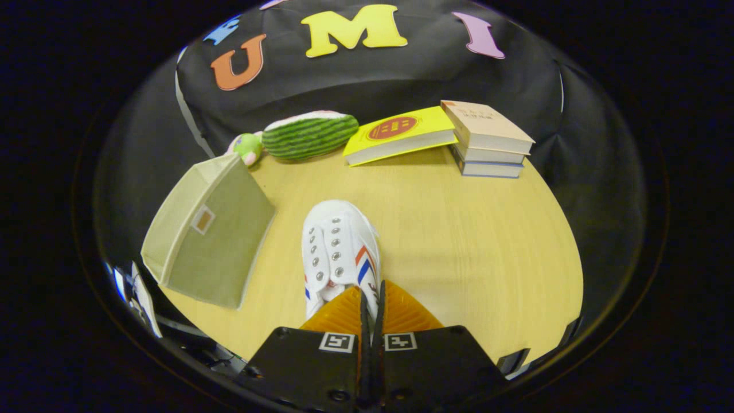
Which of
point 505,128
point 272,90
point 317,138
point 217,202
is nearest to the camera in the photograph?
point 217,202

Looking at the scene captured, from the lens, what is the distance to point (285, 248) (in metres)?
0.29

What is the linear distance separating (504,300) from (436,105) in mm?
701

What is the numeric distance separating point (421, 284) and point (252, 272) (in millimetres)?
288

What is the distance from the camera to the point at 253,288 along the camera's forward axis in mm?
238

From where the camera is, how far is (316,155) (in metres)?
0.49

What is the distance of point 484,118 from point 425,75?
0.32 meters

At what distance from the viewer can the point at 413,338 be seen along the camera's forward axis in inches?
2.43

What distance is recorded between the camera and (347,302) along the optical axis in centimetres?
11.0

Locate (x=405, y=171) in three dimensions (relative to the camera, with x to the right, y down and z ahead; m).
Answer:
(0.077, -0.098, 0.415)

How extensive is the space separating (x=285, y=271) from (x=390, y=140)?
1.179 ft

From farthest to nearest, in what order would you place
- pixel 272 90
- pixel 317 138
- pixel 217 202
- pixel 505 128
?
pixel 272 90, pixel 317 138, pixel 505 128, pixel 217 202

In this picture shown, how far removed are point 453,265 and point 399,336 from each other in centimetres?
21.7

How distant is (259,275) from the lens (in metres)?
0.26

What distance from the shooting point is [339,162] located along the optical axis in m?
0.48

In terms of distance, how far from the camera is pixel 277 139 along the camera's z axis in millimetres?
415

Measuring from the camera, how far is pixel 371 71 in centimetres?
45.5

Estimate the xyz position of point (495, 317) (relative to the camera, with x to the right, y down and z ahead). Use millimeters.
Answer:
(180, 182, 173)

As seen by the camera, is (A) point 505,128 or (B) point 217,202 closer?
(B) point 217,202

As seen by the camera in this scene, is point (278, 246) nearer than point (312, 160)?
Yes

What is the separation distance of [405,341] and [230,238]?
0.31 m

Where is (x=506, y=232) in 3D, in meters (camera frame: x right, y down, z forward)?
(0.249, 0.051, 0.272)

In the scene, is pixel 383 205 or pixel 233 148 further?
pixel 233 148
